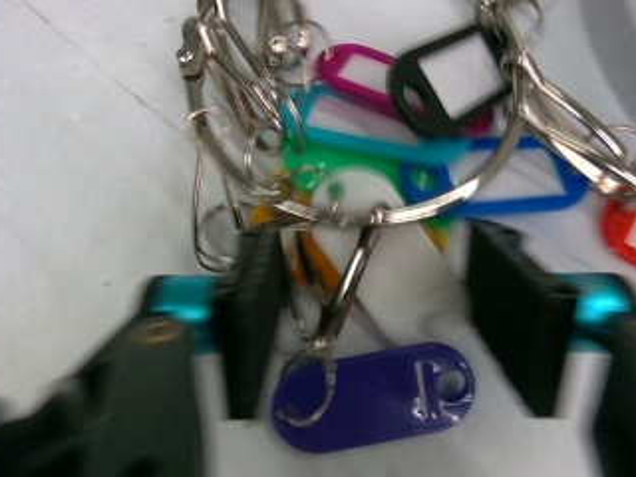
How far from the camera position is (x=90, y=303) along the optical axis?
0.112m

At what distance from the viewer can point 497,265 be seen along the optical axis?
76 millimetres

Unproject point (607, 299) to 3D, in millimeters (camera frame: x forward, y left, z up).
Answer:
(61, -42, -9)

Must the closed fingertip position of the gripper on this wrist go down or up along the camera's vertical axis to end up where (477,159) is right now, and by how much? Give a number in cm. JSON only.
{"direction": "up", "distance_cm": 2.7}

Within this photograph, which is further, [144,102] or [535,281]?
[144,102]

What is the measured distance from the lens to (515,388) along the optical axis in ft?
0.238

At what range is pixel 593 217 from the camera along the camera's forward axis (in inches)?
4.26

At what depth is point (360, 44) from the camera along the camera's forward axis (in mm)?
115

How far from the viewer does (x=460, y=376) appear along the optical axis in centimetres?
9.8

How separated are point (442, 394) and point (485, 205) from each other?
0.154 ft

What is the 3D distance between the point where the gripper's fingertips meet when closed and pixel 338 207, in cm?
2.0

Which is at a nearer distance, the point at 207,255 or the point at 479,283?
the point at 479,283

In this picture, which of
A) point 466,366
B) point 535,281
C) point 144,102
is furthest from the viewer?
point 144,102

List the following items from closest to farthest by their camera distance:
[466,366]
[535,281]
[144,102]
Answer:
[535,281] → [466,366] → [144,102]

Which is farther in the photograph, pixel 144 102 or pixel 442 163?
pixel 144 102

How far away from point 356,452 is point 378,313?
0.034 metres

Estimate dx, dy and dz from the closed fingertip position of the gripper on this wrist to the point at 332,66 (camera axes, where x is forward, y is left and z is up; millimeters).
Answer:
(2, 8, 52)

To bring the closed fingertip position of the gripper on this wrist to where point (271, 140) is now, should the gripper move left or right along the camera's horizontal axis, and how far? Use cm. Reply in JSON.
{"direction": "left", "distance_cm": 2.4}

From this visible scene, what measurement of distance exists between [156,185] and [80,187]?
0.81 inches

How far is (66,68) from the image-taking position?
12.3 centimetres

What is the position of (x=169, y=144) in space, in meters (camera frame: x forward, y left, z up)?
(0.118, 0.040, 0.026)

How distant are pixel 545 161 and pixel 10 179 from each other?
5.64 inches

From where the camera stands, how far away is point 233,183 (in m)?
0.114

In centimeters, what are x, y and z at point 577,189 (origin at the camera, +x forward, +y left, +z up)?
(10.8, -6.6, 1.2)

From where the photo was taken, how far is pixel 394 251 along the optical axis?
10.1 cm

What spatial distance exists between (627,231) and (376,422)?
78mm

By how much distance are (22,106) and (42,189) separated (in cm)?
2.6
